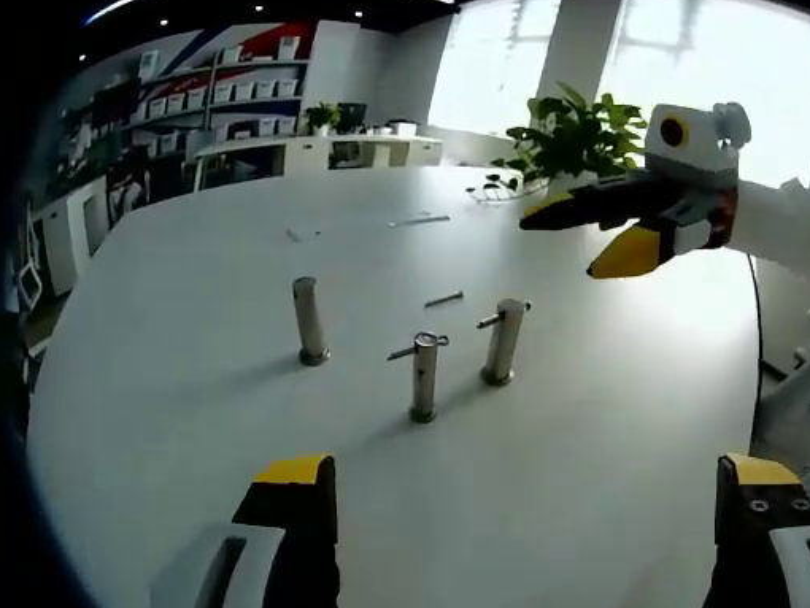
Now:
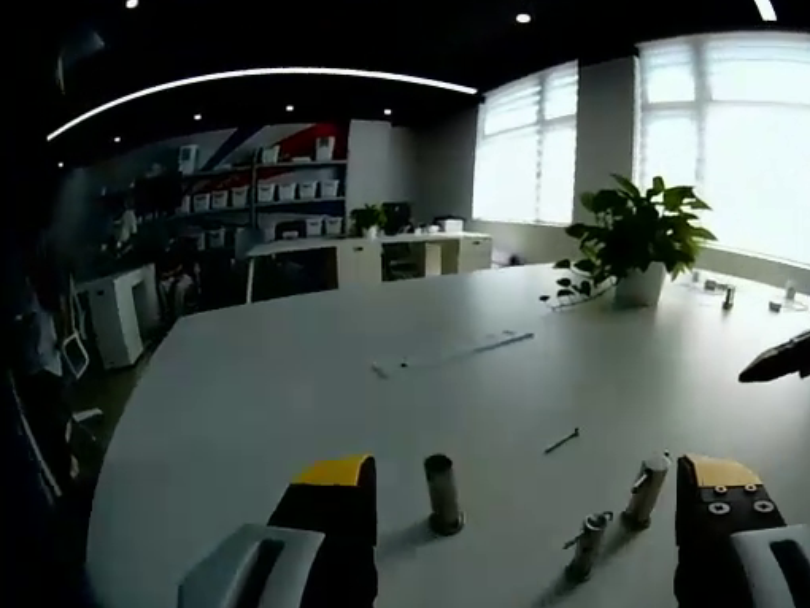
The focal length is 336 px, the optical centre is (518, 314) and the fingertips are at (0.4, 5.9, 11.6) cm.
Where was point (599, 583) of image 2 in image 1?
[444, 424]
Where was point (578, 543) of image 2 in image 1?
[410, 362]
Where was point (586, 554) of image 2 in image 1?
[423, 382]
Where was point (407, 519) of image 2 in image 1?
[281, 351]
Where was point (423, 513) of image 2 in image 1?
[295, 347]
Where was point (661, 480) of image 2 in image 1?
[517, 327]
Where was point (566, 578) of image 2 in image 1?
[410, 418]
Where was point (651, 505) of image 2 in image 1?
[509, 358]
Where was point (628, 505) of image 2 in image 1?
[487, 360]
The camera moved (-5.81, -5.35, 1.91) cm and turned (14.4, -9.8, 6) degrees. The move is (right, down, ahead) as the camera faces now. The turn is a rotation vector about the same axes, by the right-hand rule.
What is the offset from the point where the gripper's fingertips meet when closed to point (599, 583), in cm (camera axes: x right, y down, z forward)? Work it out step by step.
Match in image 1: (444, 424)
Lens distortion: too large to triangulate
Depth by eye ~ 16.5 cm
Right of the camera ~ 5.4 cm
Down from the camera ~ 17.9 cm
Offset = (right, down, depth) - fingertips = (5.4, 17.9, 16.5) - (0.4, 5.9, 11.6) = (5.0, 12.0, 4.9) cm
If I closed now, would that point be between the fingertips? no
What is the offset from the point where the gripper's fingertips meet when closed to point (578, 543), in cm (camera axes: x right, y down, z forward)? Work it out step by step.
Match in image 1: (410, 362)
Lens distortion: too large to triangulate
Depth by eye ~ 16.0 cm
Right of the camera ~ 3.5 cm
Down from the camera ~ 13.4 cm
Offset = (right, down, depth) - fingertips = (3.5, 13.4, 16.0) - (0.4, 5.9, 11.6) = (3.1, 7.5, 4.4) cm
If I closed now, would that point be between the fingertips? no
